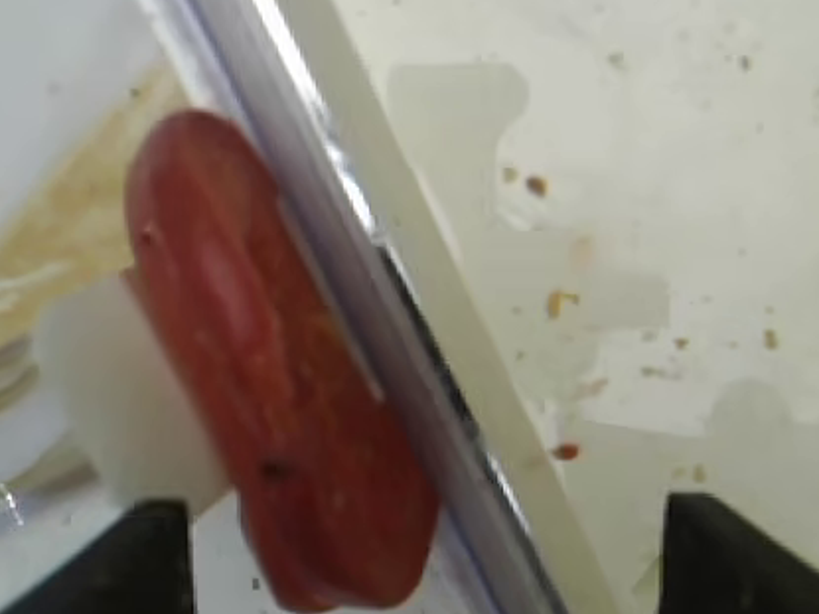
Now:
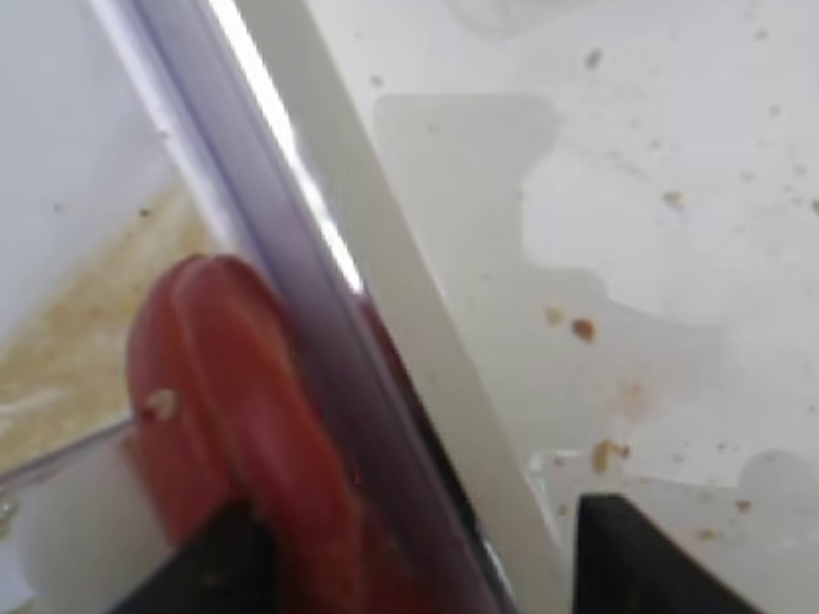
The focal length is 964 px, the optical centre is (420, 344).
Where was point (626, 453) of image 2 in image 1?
[576, 299]
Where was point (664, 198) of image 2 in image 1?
[607, 59]
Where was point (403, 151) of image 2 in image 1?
[368, 24]
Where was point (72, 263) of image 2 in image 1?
[67, 141]
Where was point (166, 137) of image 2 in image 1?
[153, 18]
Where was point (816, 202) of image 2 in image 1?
[743, 58]
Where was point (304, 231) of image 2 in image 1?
[281, 104]
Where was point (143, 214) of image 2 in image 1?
[133, 94]
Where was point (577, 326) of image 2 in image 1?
[530, 183]
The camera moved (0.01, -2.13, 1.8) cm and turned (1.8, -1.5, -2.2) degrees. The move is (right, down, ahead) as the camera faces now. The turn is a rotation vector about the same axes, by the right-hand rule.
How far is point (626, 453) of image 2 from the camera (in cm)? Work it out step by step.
Same point in image 1: (576, 299)
Lens distortion: small
With the camera's turn undone = (576, 299) rotated by (-1.8, 1.5, 2.2) degrees = (603, 336)
Shift in y = 336 - 453 = -117 px
Pixels from centre = 336 - 344 = -8 px
Depth = (focal length * move down - pixels from centre * move ahead) / shift = (964 * (-2.13) - (-8) * 1.8) / (-117) = (-2053.32 - (-14.4)) / (-117) = -2038.92 / (-117) = 17.4 cm
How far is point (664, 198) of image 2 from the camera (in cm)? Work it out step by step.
Same point in image 1: (607, 59)
Lens distortion: small
With the camera's turn undone = (607, 59) rotated by (-1.8, 1.5, 2.2) degrees = (642, 98)
Shift in y = 98 - 198 = -100 px
Pixels from centre = 98 - 344 = -246 px
Depth = (focal length * move down - pixels from centre * move ahead) / shift = (964 * (-2.13) - (-246) * 1.8) / (-100) = (-2053.32 - (-442.8)) / (-100) = -1610.52 / (-100) = 16.1 cm
